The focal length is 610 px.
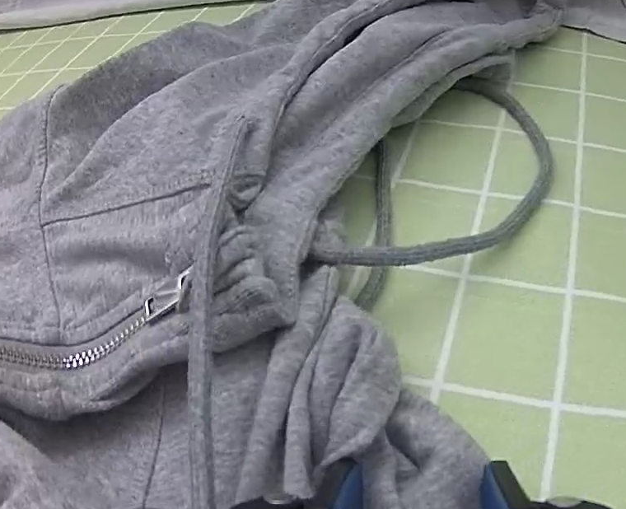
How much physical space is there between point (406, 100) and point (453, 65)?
3.4 cm

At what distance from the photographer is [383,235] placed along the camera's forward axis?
0.769 feet

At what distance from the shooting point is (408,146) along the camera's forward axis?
10.84 inches

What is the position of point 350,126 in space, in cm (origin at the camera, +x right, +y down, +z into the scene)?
(1.5, -5.4, 25.6)

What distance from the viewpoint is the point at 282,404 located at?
0.504 feet

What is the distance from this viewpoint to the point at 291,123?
0.253m

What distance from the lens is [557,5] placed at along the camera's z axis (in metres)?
0.336

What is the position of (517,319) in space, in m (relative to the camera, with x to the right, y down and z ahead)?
(0.069, 0.022, 0.200)

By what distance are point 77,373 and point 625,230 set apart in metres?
0.203

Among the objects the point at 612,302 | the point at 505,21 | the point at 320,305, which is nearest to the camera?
the point at 320,305

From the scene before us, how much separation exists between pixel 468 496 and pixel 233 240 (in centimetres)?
9.6

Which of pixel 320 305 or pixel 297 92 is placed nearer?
pixel 320 305

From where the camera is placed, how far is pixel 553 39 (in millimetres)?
335

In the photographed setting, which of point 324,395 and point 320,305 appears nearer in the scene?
point 324,395

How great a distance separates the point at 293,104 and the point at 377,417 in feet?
0.504

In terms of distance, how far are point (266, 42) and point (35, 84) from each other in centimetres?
19.3

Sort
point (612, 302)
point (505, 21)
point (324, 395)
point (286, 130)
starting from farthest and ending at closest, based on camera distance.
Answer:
1. point (505, 21)
2. point (286, 130)
3. point (612, 302)
4. point (324, 395)

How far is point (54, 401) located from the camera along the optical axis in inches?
6.23

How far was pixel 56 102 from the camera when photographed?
270 mm

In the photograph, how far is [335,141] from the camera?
0.251m

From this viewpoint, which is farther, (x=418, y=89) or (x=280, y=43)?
(x=280, y=43)

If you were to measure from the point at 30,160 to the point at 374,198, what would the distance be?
0.522 feet

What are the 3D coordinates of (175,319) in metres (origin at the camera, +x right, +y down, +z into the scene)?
(-0.039, 0.017, 0.168)
